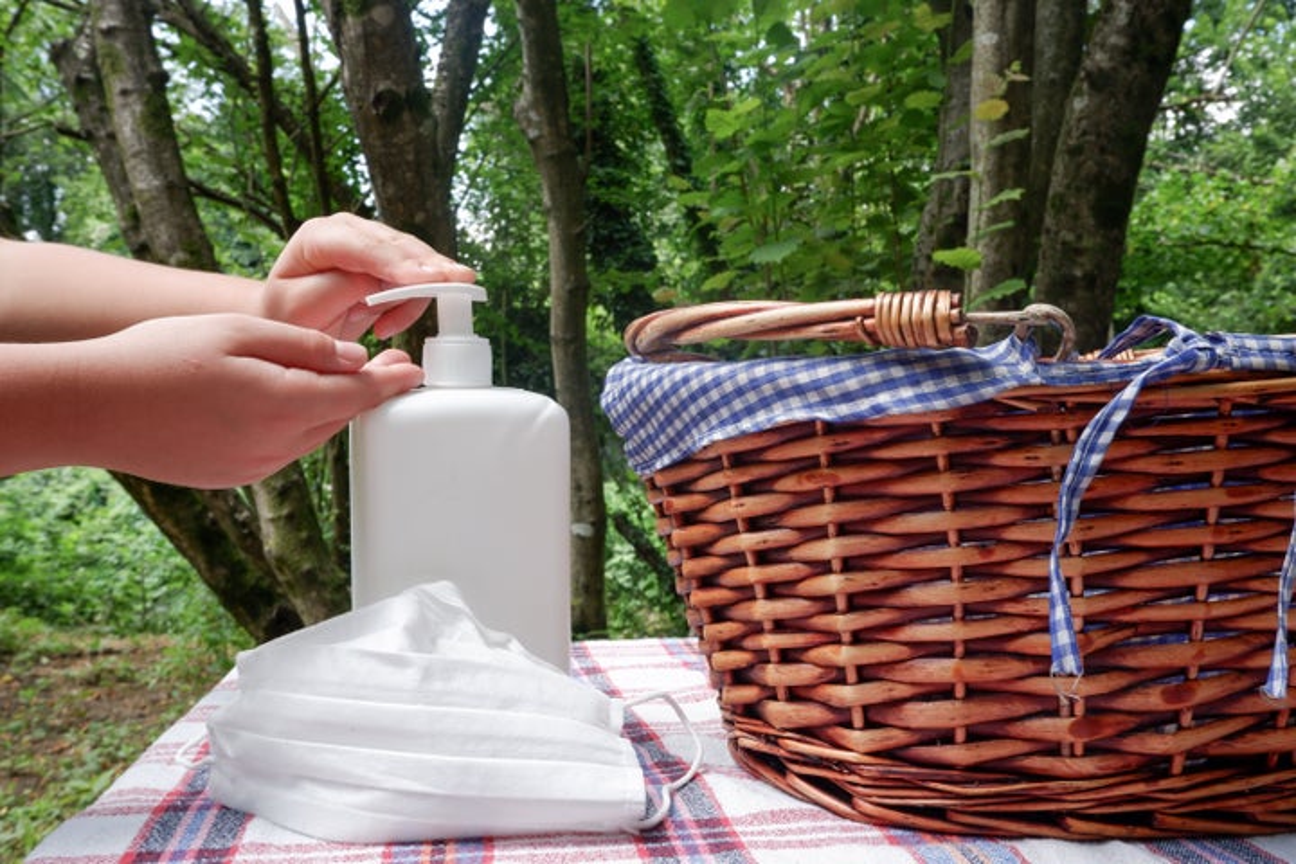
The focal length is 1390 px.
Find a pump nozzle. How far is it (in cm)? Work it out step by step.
Location: (452, 333)
Endpoints: (422, 283), (477, 386)
Size in the image = √((477 - 422)² + (386 - 283)²) = 117 px
Actual size ≈ 5.0 cm
Depth = focal length × actual size / size in the image = 1390 × 5.0 / 117 = 59.4 cm
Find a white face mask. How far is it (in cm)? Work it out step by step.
Location: (423, 735)
Endpoints: (211, 717), (697, 764)
Size in the image = √((697 - 211)² + (764 - 717)²) = 488 px
Actual size ≈ 17.8 cm
Depth = focal length × actual size / size in the image = 1390 × 17.8 / 488 = 50.7 cm
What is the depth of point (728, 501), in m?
0.532
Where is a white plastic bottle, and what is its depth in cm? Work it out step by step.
Location: (467, 488)
Endpoints: (413, 287), (560, 668)
Size in the image = √((560 - 413)² + (668 - 287)²) = 408 px
Actual size ≈ 16.8 cm
Depth = focal length × actual size / size in the image = 1390 × 16.8 / 408 = 57.2 cm
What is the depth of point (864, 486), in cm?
49.6
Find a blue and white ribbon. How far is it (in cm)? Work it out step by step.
Location: (1104, 432)
Endpoints: (1082, 674), (1197, 335)
Size in the image = √((1197 - 1082)² + (674 - 335)²) = 358 px
Actual size ≈ 11.9 cm
Depth = focal length × actual size / size in the image = 1390 × 11.9 / 358 = 46.2 cm
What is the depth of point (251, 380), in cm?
50.6
